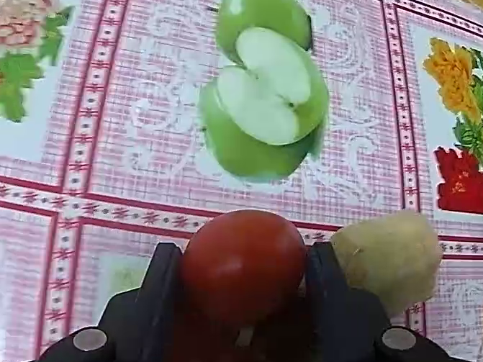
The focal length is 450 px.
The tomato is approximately 3 cm in width.
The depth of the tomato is 11 cm.
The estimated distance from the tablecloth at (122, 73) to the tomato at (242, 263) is 8 cm.
